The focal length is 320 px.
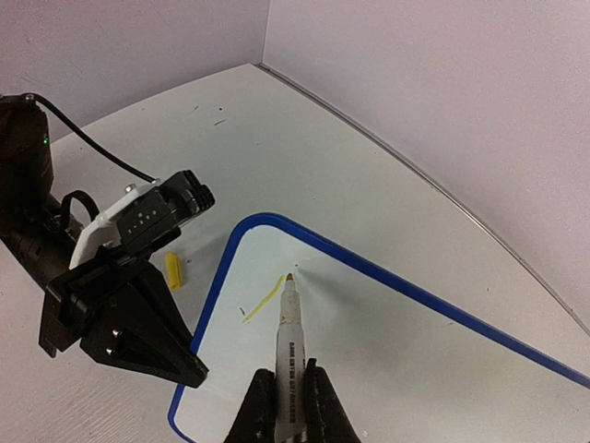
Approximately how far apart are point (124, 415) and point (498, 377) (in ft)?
0.988

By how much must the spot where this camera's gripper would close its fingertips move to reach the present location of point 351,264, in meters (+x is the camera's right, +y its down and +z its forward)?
(0.027, -0.032, 0.051)

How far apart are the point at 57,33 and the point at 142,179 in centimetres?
27.5

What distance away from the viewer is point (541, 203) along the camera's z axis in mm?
383

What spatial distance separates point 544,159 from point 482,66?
161 mm

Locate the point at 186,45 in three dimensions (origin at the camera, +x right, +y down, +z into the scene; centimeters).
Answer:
(-19.5, -33.7, 52.2)

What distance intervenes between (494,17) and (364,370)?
45.6 centimetres

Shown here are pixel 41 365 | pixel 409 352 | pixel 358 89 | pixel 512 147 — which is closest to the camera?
pixel 409 352

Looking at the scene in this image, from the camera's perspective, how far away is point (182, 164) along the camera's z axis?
0.432 meters

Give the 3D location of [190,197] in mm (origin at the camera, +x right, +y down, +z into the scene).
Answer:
(-48, -12, 151)

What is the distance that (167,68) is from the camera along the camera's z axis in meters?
0.531

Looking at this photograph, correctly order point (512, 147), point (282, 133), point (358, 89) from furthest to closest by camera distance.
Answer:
point (358, 89) > point (282, 133) > point (512, 147)

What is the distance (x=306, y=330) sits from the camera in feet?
0.519

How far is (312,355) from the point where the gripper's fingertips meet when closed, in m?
0.070

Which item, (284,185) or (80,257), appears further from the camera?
(284,185)

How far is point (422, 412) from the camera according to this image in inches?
5.87

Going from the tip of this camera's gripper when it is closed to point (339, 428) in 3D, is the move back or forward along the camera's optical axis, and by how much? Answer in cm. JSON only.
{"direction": "back", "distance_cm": 3.3}

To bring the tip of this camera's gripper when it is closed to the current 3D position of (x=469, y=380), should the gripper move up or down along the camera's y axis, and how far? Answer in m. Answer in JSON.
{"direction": "down", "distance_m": 0.034}

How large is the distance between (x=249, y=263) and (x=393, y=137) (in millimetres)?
475

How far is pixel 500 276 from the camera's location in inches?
15.69

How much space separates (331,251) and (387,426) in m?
0.116

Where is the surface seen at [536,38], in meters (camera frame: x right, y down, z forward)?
(0.326, -0.241, 0.277)

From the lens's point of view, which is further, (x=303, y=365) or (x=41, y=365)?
(x=41, y=365)

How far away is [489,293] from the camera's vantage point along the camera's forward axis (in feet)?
1.243

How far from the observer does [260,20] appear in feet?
1.960

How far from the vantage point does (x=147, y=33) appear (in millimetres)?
446

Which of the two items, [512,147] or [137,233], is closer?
[137,233]
